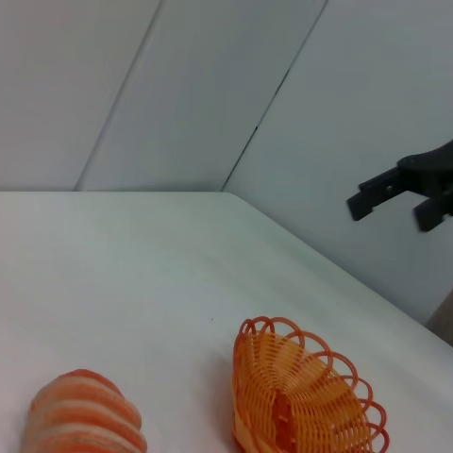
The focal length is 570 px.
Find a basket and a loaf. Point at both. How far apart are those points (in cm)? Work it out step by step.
Basket: at (305, 397), depth ≈ 41.1 cm
Loaf: at (88, 415), depth ≈ 28.5 cm
Difference in the image plane ≈ 13.1 cm
Depth difference = 41.1 − 28.5 = 12.6 cm
Distance = √(difference in the image plane² + depth difference²) = √(13.1² + 12.6²) = 18.2 cm
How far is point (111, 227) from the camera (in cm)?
60.3
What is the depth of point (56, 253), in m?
0.497
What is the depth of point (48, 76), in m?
0.510
